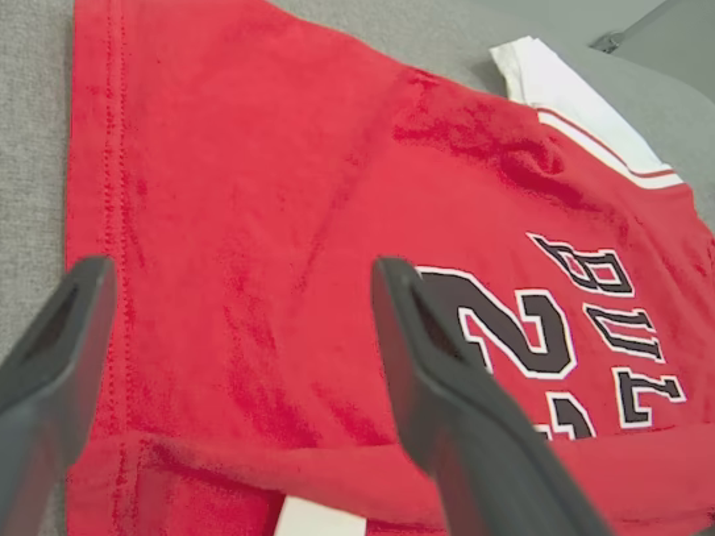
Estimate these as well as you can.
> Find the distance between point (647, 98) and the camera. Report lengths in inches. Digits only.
20.8
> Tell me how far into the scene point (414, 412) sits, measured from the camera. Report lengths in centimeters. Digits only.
9.0
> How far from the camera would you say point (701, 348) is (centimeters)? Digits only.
35.1
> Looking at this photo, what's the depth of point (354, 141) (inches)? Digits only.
10.1
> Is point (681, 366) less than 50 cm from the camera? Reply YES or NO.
YES
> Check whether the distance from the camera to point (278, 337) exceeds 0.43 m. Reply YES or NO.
NO
